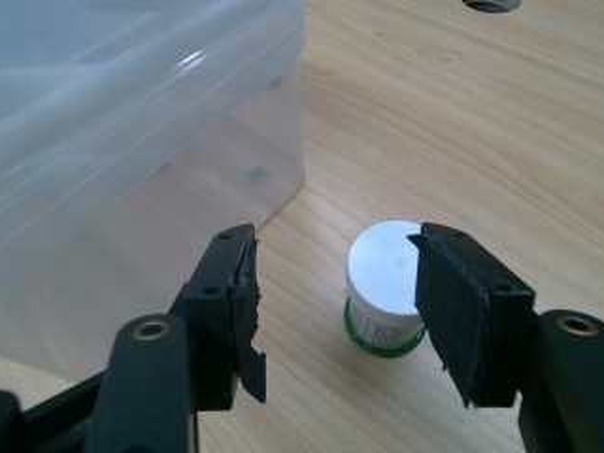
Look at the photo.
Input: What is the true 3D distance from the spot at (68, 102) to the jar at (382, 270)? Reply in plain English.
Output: The distance of the spot at (68, 102) from the jar at (382, 270) is about 11.3 cm.
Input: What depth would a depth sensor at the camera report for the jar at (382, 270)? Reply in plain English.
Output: The jar at (382, 270) is at a depth of 15.2 cm.
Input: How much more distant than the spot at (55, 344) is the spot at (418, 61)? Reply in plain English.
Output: The range offset of the spot at (418, 61) beyond the spot at (55, 344) is 14.5 cm.
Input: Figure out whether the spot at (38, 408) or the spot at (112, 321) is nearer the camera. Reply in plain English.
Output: Of the spot at (112, 321) and the spot at (38, 408), nearest the camera position is the spot at (38, 408).
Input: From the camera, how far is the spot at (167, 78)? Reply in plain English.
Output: The spot at (167, 78) has a depth from the camera of 12.9 cm.
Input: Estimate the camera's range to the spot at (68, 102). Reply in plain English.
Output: The distance from the camera to the spot at (68, 102) is 11.1 cm.
